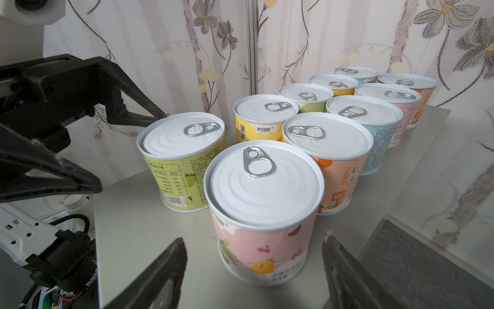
> How much distance separates the camera from the pink can at (265, 181)? Reply in plain English.
The distance from the camera to the pink can at (265, 181) is 11.1 centimeters.
> What distance separates the silver-lidded can at (179, 143) from the camera? Reply in plain English.
Relative to the camera, the silver-lidded can at (179, 143) sits at a depth of 14.8 centimeters.
> i wonder if the pink can at (265, 181) is wider than 3 centimeters
Write 1 for yes and 0 for no.
1
